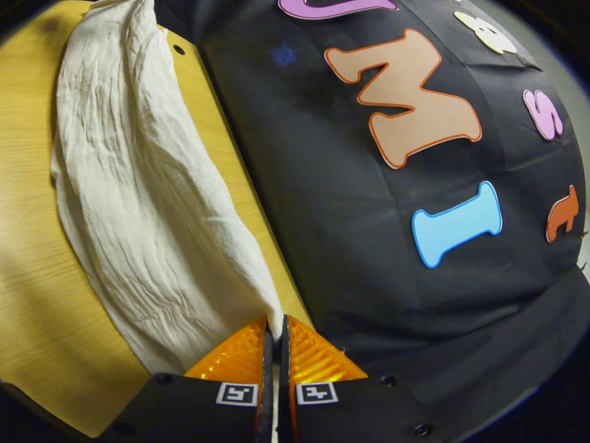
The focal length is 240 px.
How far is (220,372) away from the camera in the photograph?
0.234 feet

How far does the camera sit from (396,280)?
56.6 cm

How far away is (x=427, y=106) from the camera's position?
441 millimetres

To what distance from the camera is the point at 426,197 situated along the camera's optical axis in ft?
1.71

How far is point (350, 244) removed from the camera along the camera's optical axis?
22.39 inches

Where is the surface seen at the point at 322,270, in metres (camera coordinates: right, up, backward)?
(0.075, -0.145, -0.600)

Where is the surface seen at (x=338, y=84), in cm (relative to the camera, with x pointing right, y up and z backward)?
(11.3, 37.5, -47.2)

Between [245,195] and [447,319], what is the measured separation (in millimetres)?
749

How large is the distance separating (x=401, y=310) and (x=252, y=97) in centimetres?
78.1

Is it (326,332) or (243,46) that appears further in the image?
(326,332)

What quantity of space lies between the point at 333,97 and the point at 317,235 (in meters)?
0.39

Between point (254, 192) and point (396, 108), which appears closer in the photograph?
point (396, 108)

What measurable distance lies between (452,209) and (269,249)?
0.50 metres

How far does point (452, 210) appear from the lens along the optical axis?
1.676ft

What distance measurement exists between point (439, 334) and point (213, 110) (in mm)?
1050

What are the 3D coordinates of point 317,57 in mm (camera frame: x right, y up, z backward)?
(69, 462, -447)

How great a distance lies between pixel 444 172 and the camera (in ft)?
1.62

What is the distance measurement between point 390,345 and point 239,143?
850 mm

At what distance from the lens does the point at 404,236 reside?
547mm

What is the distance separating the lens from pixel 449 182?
0.50 metres
